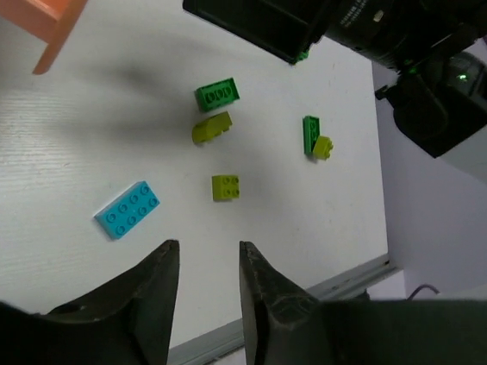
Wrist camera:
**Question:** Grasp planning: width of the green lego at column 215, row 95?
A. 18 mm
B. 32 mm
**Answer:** B

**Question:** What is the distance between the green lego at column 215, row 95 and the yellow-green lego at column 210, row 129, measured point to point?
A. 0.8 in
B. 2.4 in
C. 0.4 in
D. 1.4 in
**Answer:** B

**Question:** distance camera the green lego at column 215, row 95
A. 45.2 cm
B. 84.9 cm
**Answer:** A

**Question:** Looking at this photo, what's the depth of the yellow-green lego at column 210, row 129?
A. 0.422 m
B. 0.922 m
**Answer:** A

